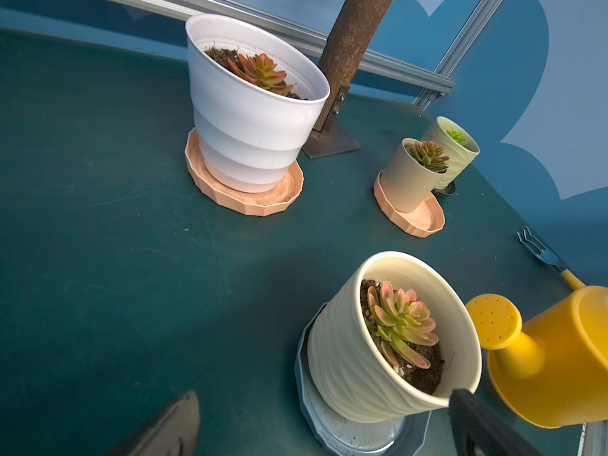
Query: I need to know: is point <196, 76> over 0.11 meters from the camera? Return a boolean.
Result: True
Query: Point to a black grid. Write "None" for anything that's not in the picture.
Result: None
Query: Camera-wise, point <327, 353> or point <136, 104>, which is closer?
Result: Point <327, 353>.
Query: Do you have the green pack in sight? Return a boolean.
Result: False
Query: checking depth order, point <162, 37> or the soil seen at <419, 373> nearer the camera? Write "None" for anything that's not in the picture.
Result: The soil seen at <419, 373>.
